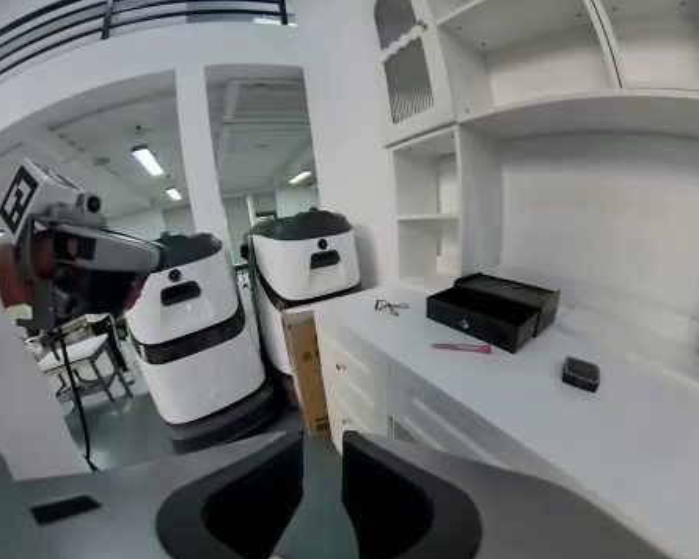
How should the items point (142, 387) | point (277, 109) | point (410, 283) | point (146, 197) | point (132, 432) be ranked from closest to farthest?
point (410, 283) < point (132, 432) < point (142, 387) < point (277, 109) < point (146, 197)

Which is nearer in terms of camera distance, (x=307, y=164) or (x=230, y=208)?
(x=230, y=208)

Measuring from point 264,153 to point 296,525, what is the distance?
16.289 feet

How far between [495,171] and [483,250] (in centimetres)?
26.2

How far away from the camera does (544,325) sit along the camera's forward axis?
472 mm

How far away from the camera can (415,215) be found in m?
0.80

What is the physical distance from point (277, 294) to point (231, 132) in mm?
3113

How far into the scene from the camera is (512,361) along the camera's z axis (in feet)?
1.27

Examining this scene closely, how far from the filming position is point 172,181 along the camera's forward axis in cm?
383.4

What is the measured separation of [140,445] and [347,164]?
7.299 feet

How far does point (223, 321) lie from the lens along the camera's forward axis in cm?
97.4

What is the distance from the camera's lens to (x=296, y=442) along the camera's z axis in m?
0.09

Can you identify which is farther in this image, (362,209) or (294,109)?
(294,109)

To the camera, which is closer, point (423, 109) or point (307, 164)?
point (423, 109)

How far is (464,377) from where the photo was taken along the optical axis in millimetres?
365

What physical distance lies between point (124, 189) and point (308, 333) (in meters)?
5.20

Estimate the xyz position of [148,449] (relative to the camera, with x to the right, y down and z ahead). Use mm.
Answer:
(-1169, 962, 873)

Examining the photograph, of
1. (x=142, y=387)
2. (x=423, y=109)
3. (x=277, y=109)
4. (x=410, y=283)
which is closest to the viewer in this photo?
(x=423, y=109)

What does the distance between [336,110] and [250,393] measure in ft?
6.03

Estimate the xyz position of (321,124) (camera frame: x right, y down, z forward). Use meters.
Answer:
(-0.190, -1.184, 1.689)

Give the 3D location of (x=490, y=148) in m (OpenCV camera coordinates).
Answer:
(0.448, -0.424, 0.679)

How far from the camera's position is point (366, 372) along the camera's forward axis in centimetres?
54.2

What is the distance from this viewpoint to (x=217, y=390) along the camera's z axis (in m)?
0.95
